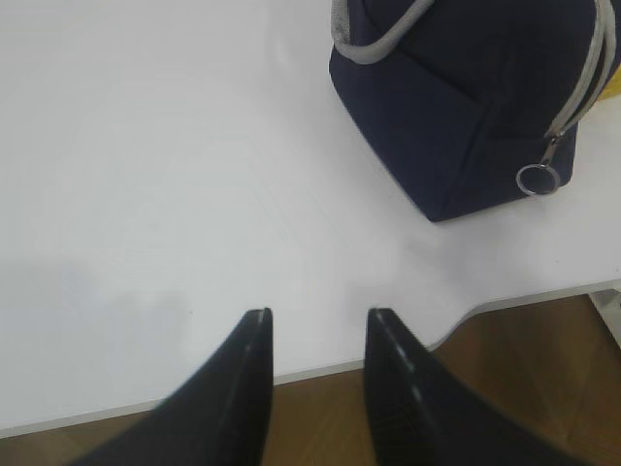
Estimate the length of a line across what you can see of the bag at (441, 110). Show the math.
Physical span ~ 21.2 cm
Endpoints: (348, 110), (587, 110)
Span in pixels = 587 - 348 = 239 px
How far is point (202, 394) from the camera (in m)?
0.079
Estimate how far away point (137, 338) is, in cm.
36.1
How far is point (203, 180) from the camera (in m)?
0.454
